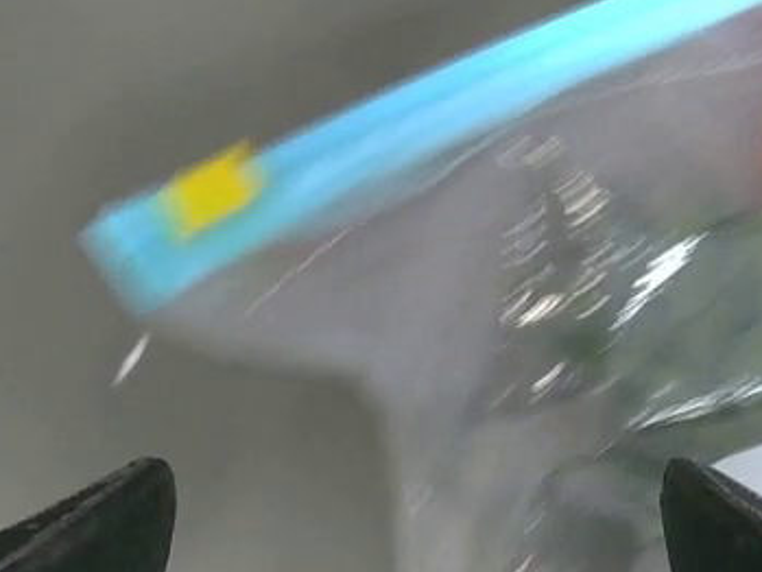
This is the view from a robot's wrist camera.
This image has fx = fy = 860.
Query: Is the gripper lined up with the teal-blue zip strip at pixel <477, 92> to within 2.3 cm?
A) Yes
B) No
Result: B
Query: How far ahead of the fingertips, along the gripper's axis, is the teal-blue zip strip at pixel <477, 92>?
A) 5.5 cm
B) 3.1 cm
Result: A
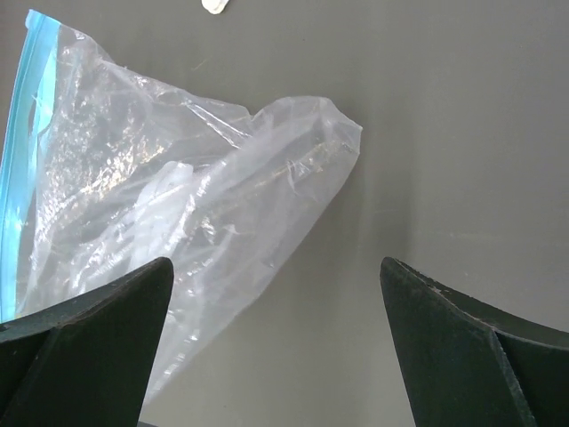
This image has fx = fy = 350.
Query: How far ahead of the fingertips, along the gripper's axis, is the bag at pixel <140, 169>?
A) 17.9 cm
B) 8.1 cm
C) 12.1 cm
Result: C
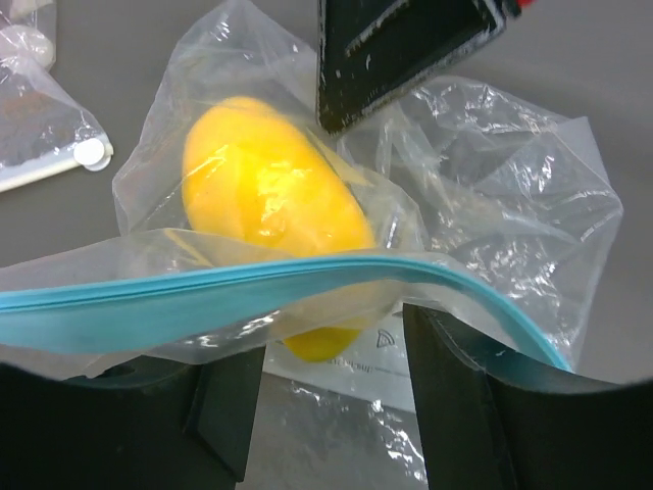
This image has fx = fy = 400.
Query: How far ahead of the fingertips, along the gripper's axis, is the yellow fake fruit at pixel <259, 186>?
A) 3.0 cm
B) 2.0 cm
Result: A
